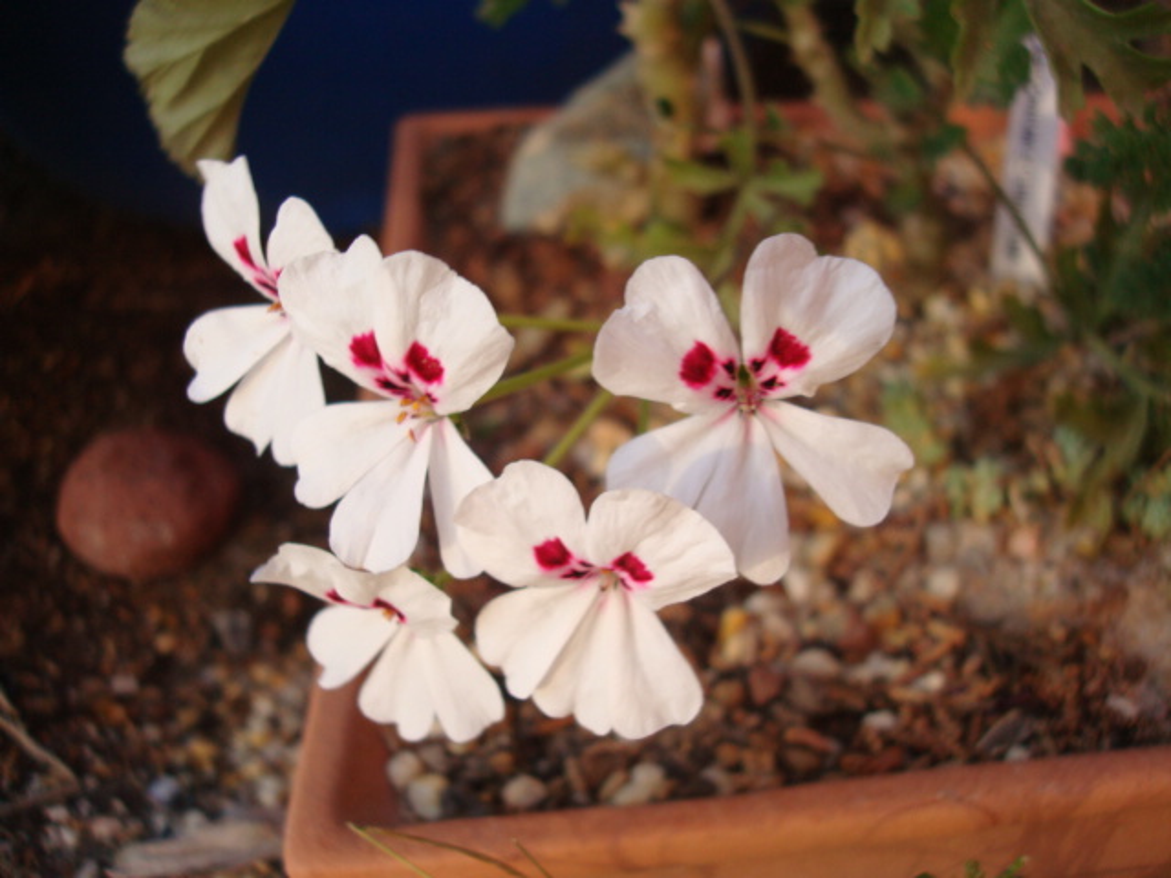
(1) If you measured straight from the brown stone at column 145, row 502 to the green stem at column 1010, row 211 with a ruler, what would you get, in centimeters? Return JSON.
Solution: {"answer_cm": 26.3}
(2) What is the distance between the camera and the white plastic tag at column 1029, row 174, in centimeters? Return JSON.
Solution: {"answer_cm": 52.6}
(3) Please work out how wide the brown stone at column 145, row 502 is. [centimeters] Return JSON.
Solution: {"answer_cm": 5.5}
